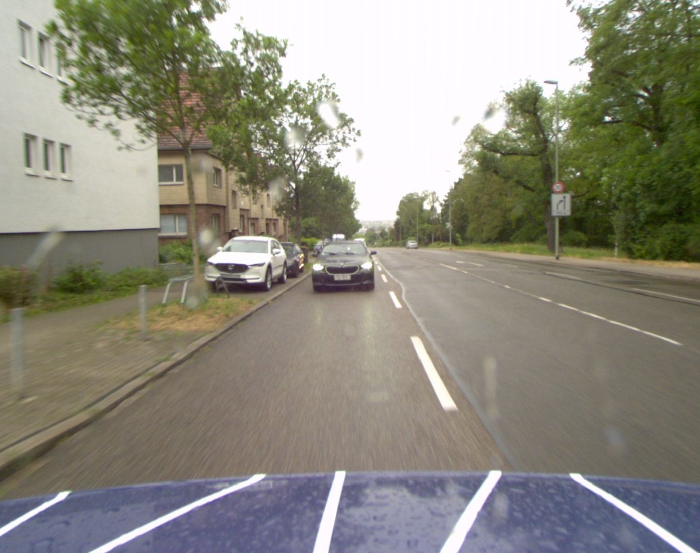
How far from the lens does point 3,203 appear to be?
10.2 meters

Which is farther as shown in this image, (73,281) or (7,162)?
(73,281)

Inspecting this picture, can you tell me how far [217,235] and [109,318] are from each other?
1678 cm

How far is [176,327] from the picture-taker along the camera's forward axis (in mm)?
8319

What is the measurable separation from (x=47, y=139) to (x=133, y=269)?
544 centimetres

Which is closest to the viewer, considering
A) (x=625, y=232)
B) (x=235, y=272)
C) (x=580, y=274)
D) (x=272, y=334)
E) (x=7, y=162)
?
(x=272, y=334)

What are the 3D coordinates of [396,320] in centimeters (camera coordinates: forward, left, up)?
(932, -92, -87)

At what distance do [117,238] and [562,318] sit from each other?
13.6m

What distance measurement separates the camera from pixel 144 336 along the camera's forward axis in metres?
7.82

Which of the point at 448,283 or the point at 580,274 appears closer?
the point at 448,283

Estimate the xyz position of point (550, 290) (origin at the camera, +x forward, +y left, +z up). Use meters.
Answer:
(13.37, -5.75, -0.37)

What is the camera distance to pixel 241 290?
15005 millimetres

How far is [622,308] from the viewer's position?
10.1 meters

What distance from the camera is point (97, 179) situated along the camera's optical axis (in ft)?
45.5

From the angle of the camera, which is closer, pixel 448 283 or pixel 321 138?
pixel 448 283

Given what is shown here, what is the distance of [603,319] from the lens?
8.75 m

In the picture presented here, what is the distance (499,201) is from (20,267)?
5512 centimetres

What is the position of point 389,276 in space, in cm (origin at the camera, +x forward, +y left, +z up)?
(1904, -162, 2)

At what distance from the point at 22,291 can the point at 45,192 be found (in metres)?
3.42

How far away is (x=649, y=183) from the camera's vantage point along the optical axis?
72.6 feet

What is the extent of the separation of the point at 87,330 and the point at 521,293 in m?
10.3

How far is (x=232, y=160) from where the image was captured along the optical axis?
78.5ft

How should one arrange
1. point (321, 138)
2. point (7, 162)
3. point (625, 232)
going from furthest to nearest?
point (625, 232), point (321, 138), point (7, 162)
